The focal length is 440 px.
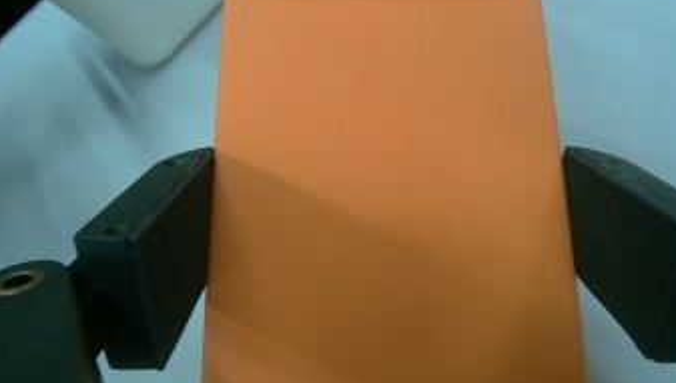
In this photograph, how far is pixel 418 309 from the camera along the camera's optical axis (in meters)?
0.08

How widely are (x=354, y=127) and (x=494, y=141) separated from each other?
0.091 feet

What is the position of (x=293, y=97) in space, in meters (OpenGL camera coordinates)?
(-0.009, 0.019, -0.087)

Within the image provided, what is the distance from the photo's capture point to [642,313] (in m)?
0.07

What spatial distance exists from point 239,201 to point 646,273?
2.82 inches

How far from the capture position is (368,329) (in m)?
0.08

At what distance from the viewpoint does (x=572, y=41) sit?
0.16 metres

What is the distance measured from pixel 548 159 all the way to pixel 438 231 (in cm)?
2.7

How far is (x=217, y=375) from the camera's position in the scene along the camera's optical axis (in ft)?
0.26

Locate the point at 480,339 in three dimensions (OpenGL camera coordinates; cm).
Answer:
(2.6, -2.7, -7.8)

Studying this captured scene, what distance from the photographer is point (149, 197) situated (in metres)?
0.07

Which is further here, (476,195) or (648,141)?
(648,141)

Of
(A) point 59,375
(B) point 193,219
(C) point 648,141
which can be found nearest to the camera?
(A) point 59,375

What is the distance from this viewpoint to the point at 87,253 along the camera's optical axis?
6.2cm

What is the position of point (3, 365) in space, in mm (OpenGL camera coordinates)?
(-36, -19, -48)

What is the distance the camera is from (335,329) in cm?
8.0

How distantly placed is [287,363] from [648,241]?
64 mm

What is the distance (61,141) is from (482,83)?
301 millimetres

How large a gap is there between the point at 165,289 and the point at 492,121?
0.219 feet

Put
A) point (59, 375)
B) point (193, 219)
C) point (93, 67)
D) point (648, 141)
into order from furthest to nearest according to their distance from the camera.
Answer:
point (93, 67), point (648, 141), point (193, 219), point (59, 375)

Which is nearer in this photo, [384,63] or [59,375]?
[59,375]

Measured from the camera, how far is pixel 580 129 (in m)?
0.15

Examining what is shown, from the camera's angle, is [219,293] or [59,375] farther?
[219,293]
